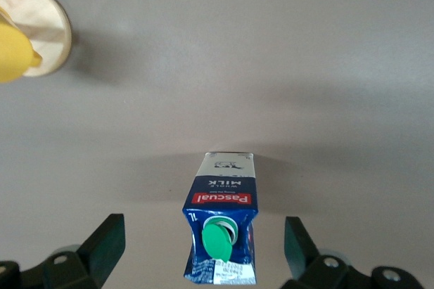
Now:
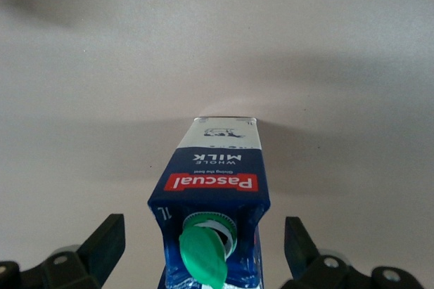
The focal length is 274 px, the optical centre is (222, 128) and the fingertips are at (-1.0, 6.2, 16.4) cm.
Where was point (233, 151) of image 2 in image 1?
[235, 178]
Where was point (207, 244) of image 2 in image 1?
[219, 235]
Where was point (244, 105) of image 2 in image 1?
[244, 142]
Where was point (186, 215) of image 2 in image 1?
[206, 218]
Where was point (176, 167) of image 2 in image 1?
[198, 189]
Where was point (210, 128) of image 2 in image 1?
[218, 161]
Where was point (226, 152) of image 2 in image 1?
[230, 179]
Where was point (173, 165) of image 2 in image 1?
[195, 187]
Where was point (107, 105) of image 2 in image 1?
[139, 142]
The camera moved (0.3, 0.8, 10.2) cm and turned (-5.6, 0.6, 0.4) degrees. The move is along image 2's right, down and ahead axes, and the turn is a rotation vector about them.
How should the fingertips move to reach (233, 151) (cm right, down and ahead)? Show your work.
In image 1: (235, 178)
Lens distortion: small
Corrected for the turn = (235, 178) rotated by (5.6, -0.6, -0.4) degrees = (232, 151)
Disparity in x = 232 - 233 = -1 px, too small to triangulate
Depth by eye ≈ 21.9 cm
Right of the camera = (x - centre x) · depth / focal length = (233 - 222) · 21.9 / 274 = 0.9 cm
Down from the camera = (y - centre y) · depth / focal length = (151 - 128) · 21.9 / 274 = 1.8 cm
From the fingertips = (right, down, depth) - fingertips = (0.9, 1.8, 21.9) - (-1.0, 6.2, 16.4) = (1.9, -4.4, 5.5) cm
Would the fingertips close on that exact spot? no
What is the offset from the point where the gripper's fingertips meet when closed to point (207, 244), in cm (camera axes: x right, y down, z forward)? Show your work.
In image 1: (219, 235)
Lens distortion: small
Corrected for the turn = (219, 235) rotated by (5.6, -0.6, -0.4) degrees = (217, 205)
Disparity in y = 205 - 244 = -39 px
Pixels from centre = 205 - 128 = 77 px
Depth = (focal length · move down - pixels from centre · move ahead) / disparity = (274 · 0.8 - 77 · 10.2) / (-39) = (219.2 - 785.4) / (-39) = -566.2 / (-39) = 14.5 cm
Right of the camera = (x - centre x) · depth / focal length = (207 - 222) · 14.5 / 274 = -0.8 cm
Down from the camera = (y - centre y) · depth / focal length = (244 - 128) · 14.5 / 274 = 6.1 cm
From the fingertips = (right, down, depth) - fingertips = (-0.8, 6.1, 14.5) - (-1.0, 6.2, 16.4) = (0.2, -0.1, -1.9) cm
Would the fingertips close on that exact spot? yes
